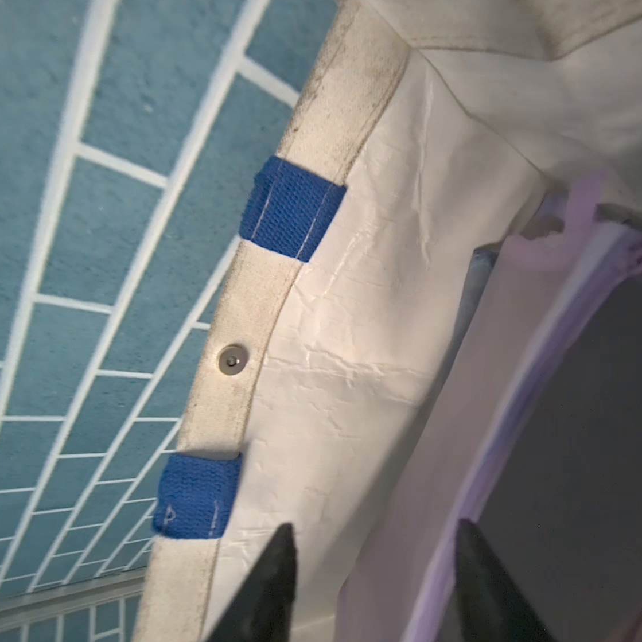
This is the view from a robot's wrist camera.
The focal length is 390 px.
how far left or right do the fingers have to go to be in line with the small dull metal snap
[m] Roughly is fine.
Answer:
Close to 0.07 metres left.
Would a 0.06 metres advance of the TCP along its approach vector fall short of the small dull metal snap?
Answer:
Yes.
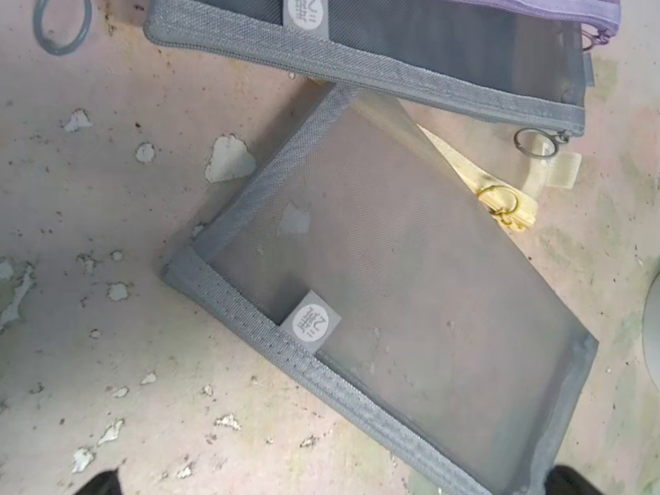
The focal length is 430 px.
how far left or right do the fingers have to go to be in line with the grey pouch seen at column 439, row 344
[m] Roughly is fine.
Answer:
Close to 0.05 metres right.
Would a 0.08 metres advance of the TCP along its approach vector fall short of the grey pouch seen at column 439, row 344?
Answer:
Yes.
